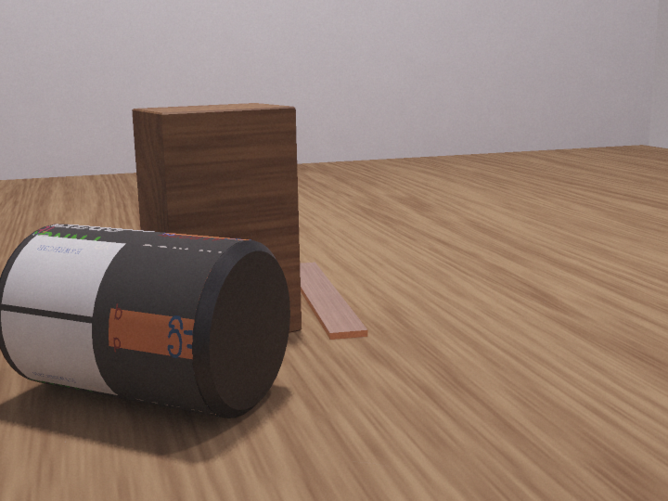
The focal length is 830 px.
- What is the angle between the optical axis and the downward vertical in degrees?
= 77
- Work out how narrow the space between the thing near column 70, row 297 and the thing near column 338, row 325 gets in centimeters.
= 6.5
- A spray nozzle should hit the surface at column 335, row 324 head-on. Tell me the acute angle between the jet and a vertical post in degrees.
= 0
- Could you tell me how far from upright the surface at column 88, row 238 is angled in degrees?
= 74
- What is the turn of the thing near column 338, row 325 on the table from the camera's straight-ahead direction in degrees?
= 11
